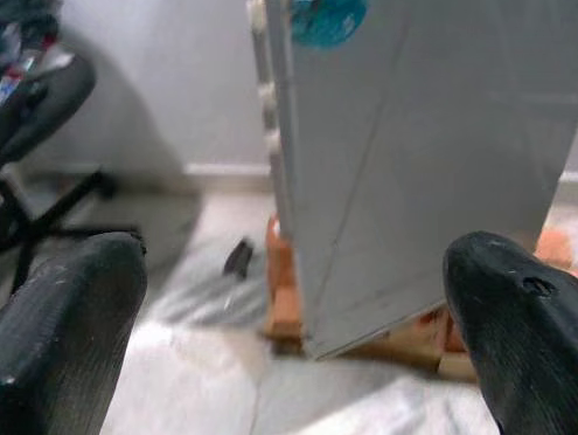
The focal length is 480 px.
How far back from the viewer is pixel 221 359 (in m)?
1.000

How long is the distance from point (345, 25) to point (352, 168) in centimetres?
16.8

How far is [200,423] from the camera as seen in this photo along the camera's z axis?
2.946ft

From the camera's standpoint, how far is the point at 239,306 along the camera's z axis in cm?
110.3

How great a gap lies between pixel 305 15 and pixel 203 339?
0.793 metres

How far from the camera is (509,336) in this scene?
78 mm

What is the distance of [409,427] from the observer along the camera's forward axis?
33.92 inches

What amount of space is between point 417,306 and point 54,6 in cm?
104.6

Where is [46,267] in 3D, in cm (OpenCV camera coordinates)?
(-3.9, 0.8, 7.5)

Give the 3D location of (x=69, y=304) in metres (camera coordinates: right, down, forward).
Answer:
(-0.032, 0.013, 0.066)

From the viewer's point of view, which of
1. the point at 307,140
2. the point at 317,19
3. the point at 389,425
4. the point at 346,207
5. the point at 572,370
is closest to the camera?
the point at 572,370

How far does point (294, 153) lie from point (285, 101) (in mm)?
63

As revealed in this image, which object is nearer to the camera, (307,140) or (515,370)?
(515,370)

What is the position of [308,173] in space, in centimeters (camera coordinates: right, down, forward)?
(2.2, -4.9, 53.7)

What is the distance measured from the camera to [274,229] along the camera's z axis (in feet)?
3.104

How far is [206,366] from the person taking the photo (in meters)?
0.992

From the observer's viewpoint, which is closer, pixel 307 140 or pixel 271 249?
pixel 307 140

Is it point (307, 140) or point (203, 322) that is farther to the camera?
point (203, 322)

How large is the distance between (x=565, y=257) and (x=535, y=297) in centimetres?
94.4

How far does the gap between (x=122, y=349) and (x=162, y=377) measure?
0.975 m

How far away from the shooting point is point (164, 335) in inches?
41.82

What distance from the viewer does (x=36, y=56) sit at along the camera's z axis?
1.026m

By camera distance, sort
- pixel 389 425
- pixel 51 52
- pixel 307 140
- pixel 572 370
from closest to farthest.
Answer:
pixel 572 370 → pixel 307 140 → pixel 389 425 → pixel 51 52
